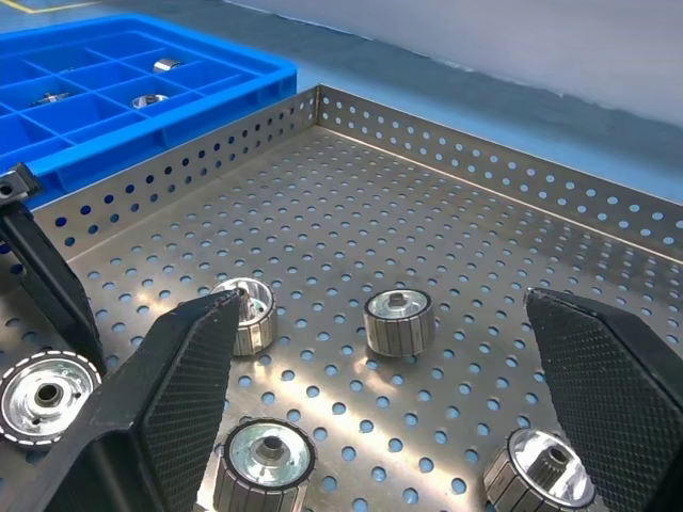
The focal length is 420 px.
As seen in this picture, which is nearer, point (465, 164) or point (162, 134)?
point (162, 134)

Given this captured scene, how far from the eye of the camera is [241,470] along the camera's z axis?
147mm

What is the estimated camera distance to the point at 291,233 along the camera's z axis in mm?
310

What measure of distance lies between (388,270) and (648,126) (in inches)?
16.59

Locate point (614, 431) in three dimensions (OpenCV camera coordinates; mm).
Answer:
(47, 30, 70)

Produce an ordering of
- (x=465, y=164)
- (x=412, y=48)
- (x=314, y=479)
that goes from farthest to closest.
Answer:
(x=412, y=48)
(x=465, y=164)
(x=314, y=479)

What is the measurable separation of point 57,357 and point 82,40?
0.391 meters

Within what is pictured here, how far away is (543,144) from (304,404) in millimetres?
384

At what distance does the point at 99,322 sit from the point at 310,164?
222 millimetres

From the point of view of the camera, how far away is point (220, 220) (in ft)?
1.030

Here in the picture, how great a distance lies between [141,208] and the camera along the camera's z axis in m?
0.302

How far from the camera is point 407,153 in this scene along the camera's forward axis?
0.402 meters

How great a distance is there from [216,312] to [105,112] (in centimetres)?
35.8

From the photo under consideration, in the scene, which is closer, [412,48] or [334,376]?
[334,376]

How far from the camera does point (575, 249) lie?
12.57 inches

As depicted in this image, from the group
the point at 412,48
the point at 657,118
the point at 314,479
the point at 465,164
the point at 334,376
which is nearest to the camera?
the point at 314,479

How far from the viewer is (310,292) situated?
0.870ft

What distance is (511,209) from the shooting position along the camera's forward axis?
35.4 centimetres

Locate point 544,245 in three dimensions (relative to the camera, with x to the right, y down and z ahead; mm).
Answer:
(161, -7, 320)

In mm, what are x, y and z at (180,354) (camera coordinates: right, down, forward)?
(-25, 16, 68)

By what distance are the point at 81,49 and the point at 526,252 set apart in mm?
479

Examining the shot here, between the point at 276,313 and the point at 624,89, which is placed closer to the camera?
the point at 276,313

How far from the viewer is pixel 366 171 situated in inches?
15.15
